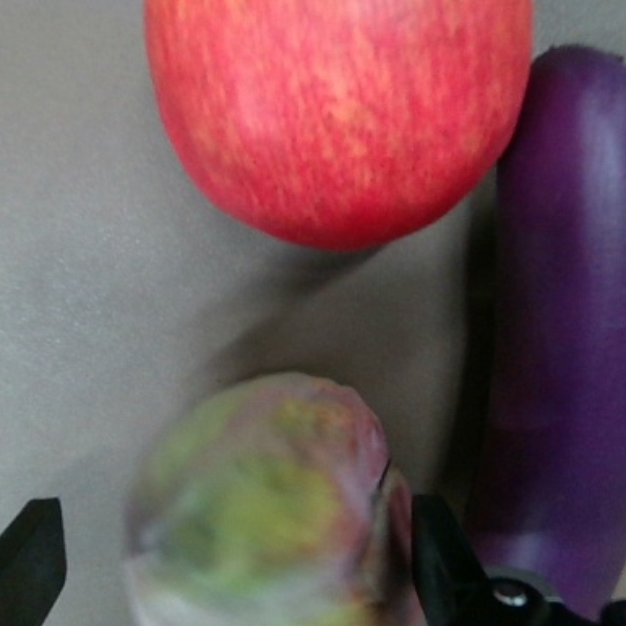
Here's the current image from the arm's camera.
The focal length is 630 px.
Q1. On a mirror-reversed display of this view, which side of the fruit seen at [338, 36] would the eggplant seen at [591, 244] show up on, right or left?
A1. Left.

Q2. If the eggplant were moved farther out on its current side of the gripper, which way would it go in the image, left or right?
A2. Right.

